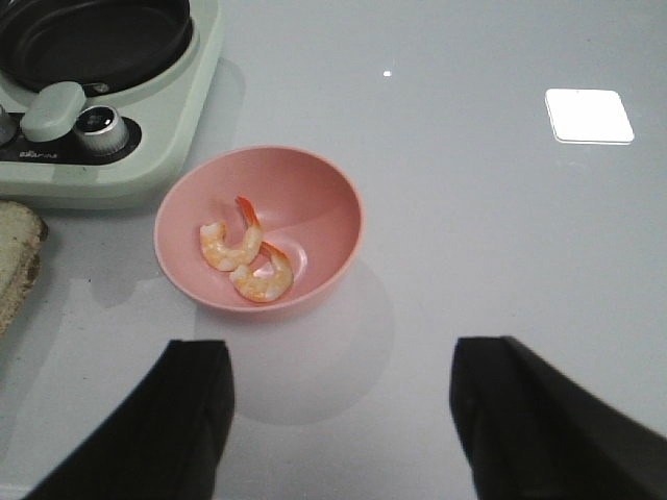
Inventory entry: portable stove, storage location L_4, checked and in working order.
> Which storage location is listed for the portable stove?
The listed storage location is L_4.
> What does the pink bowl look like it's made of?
It looks like it is made of smooth plastic.
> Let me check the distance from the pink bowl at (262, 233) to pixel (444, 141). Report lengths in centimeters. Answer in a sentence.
The direct distance between the pink bowl at (262, 233) and pixel (444, 141) works out to 18.9 cm.
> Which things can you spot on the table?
There is a pink bowl with two shrimp, a light green stove with a black pan, a piece of bread and a small white square.
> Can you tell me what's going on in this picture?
A pink bowl with two shrimp sits on a pale, shiny table beside a light green stove with a black pan, while two dark gripper fingers show at the bottom edge.
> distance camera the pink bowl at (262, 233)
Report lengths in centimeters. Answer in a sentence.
The distance from the camera to the pink bowl at (262, 233) comes out to 37.5 cm.
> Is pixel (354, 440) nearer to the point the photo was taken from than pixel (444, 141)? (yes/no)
yes
